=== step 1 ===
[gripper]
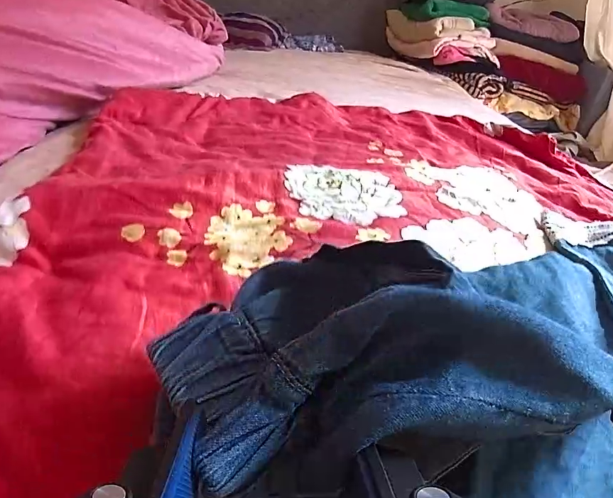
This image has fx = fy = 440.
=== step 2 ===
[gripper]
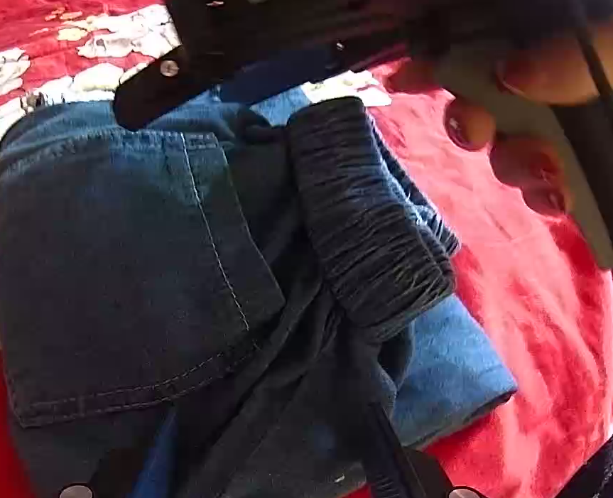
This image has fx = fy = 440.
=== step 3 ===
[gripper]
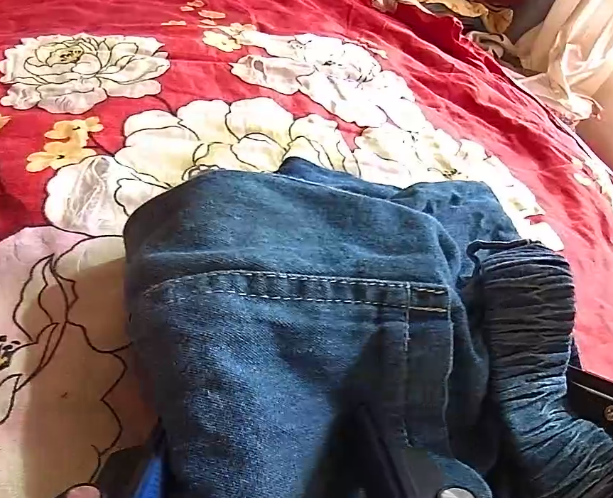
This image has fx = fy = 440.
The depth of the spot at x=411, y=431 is 103 mm.
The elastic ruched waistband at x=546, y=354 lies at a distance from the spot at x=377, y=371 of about 60 mm.
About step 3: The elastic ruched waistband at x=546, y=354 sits 120 mm from the camera.
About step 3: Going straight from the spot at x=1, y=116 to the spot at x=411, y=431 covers 239 mm.
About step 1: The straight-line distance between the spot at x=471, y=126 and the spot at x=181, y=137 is 534 mm.
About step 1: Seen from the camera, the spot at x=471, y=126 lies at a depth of 768 mm.
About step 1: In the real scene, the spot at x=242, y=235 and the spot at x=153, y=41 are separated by 609 mm, point to point.
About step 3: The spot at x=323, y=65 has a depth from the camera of 328 mm.
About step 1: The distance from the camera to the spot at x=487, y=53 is 1663 mm.
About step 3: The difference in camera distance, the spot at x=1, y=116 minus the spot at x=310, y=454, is 95 mm.
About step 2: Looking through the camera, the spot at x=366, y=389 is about 128 mm away.
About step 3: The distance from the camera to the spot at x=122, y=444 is 105 mm.
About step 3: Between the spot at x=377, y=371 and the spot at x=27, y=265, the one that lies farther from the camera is the spot at x=27, y=265.
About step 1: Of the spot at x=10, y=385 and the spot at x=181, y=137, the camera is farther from the spot at x=181, y=137.
